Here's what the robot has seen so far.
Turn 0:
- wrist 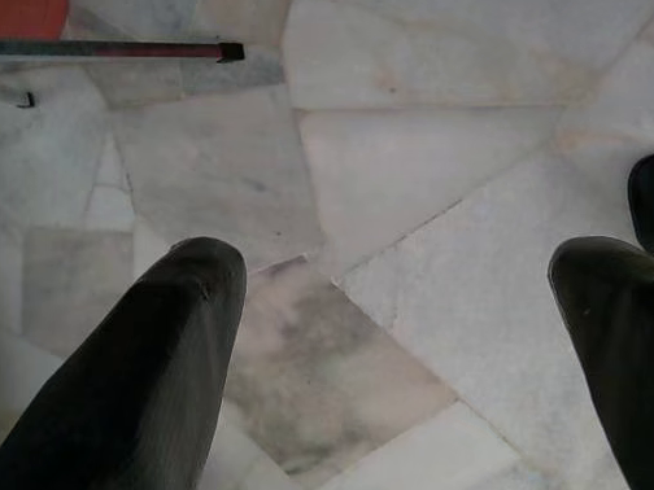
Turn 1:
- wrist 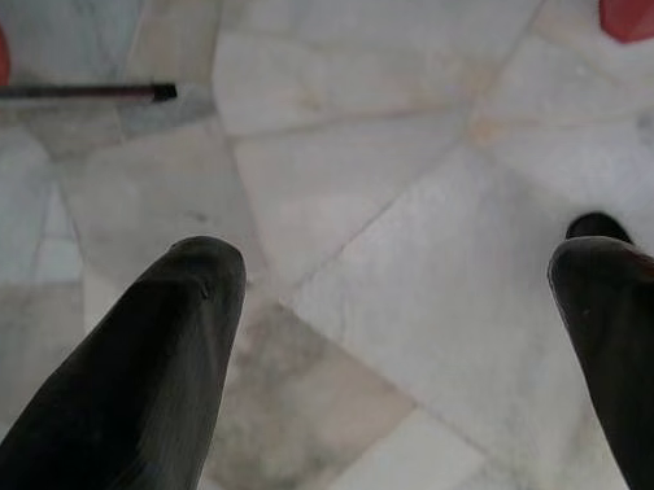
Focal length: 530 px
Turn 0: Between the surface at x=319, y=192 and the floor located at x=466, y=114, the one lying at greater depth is the surface at x=319, y=192.
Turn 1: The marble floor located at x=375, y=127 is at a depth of 66.1 cm.
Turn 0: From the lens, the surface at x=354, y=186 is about 68.8 cm away.
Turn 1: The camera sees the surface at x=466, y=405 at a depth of 65.9 cm.
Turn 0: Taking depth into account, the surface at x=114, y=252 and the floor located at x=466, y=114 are 61.3 cm apart.
